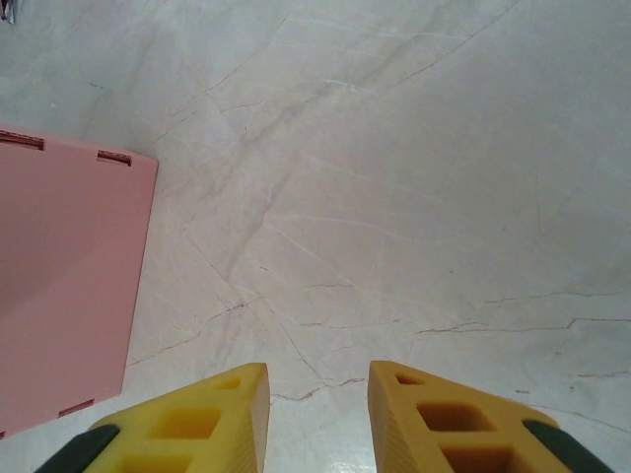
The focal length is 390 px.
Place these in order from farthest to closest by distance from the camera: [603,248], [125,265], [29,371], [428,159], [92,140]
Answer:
[92,140] > [125,265] > [29,371] > [428,159] > [603,248]

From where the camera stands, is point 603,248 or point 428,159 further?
point 428,159

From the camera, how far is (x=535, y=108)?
0.127 meters

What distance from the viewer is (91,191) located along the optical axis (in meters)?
0.193

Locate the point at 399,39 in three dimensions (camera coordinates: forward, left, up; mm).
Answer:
(153, -35, 79)

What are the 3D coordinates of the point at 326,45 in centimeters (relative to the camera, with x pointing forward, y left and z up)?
(17.1, -0.7, 8.5)

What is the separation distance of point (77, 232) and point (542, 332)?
0.674ft

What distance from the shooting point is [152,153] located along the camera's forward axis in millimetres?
234

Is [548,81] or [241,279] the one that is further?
[241,279]

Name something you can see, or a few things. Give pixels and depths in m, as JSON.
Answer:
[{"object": "pale marbled table", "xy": [444, 197], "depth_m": 0.143}]

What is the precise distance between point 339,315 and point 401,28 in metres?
0.119

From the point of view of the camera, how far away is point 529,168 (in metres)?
0.128

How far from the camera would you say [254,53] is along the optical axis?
193 mm

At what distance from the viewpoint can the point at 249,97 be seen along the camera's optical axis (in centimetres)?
19.4

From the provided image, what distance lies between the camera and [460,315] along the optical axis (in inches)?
5.45

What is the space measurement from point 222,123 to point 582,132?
0.518 feet

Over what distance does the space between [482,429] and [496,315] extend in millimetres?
77

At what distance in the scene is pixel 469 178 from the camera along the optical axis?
13.8 centimetres
